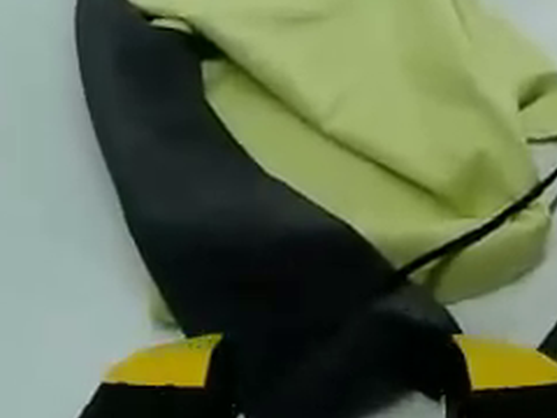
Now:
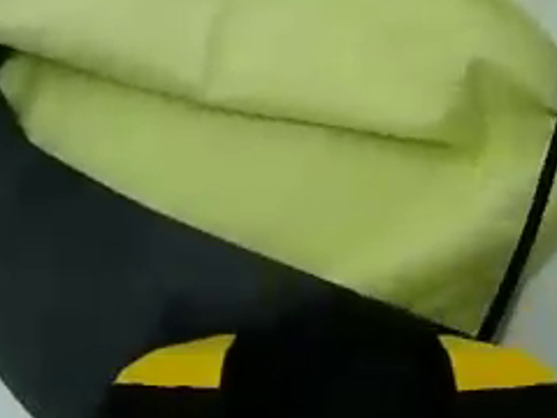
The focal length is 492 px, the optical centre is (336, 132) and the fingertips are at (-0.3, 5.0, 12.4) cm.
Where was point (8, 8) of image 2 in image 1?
[229, 28]
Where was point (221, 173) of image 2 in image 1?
[312, 165]
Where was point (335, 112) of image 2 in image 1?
[390, 160]
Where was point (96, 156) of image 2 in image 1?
[245, 130]
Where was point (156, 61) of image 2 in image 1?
[302, 96]
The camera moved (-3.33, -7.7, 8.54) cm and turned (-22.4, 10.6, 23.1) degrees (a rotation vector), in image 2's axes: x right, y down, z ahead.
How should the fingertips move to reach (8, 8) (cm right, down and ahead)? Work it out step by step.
Match in image 1: (229, 28)
Lens distortion: too large to triangulate
Depth by eye ≈ 14.5 cm
Right of the camera ≈ -11.9 cm
Down from the camera ≈ -4.5 cm
From the fingertips = (right, down, depth) - fingertips = (-11.9, -4.5, 14.5) - (-0.3, 5.0, 12.4) = (-11.6, -9.5, 2.1) cm
Would the fingertips close on that exact spot? no
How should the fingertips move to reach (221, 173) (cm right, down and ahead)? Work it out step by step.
Match in image 1: (312, 165)
Lens distortion: small
With the camera's turn undone = (312, 165) rotated by (22.4, -10.6, -23.1) degrees = (192, -3)
Shift in y = -3 - 173 = -176 px
Pixels from centre = -3 - 132 = -135 px
Depth = (focal length × move down - pixels from centre × move ahead) / shift = (492 × (-7.7) - (-135) × 8.54) / (-176) = (-3788.4 - (-1152.9)) / (-176) = -2635.5 / (-176) = 15.0 cm
Right of the camera = (x - centre x) × depth / focal length = (221 - 336) × 15.0 / 492 = -3.5 cm
Down from the camera = (y - centre y) × depth / focal length = (173 - 132) × 15.0 / 492 = 1.2 cm
From the fingertips = (right, down, depth) - fingertips = (-3.5, 1.2, 15.0) - (-0.3, 5.0, 12.4) = (-3.2, -3.8, 2.6) cm
Would the fingertips close on that exact spot? no
